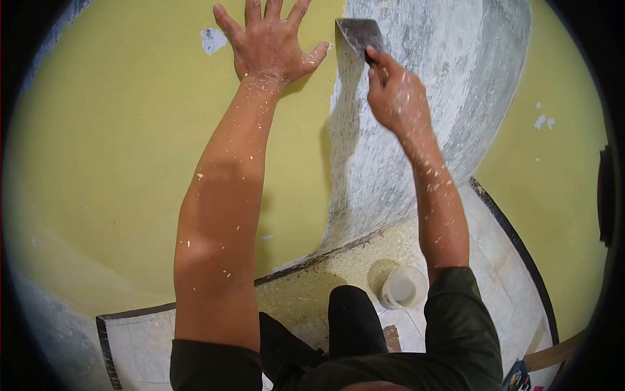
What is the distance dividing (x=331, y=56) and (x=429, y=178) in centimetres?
24.3

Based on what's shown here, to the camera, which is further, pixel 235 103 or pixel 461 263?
pixel 461 263

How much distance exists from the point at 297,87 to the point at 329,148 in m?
0.173

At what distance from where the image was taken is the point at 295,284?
36.37 inches

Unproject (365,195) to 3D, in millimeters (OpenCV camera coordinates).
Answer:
(195, -1, 670)

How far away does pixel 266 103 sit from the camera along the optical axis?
212 mm

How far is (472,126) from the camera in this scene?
2.228ft

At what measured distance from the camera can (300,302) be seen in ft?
2.855

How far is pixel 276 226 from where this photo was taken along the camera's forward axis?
589 millimetres

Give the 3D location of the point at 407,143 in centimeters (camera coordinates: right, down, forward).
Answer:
(11.8, -6.3, 21.2)

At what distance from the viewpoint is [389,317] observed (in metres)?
0.804

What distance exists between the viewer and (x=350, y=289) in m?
0.678

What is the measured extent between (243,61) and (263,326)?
101.8 centimetres

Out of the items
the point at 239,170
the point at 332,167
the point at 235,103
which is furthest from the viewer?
the point at 332,167

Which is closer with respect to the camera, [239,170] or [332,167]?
[239,170]

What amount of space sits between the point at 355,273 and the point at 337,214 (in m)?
0.466

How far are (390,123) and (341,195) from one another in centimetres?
39.0

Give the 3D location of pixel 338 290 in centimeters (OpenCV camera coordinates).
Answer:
(11.4, 35.7, 69.1)

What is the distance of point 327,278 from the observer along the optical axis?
3.104 ft

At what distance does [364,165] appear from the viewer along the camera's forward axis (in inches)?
21.21

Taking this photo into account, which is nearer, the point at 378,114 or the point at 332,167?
the point at 378,114

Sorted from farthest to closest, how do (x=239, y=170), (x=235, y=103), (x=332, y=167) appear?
(x=332, y=167)
(x=235, y=103)
(x=239, y=170)

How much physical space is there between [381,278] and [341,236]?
0.356 metres
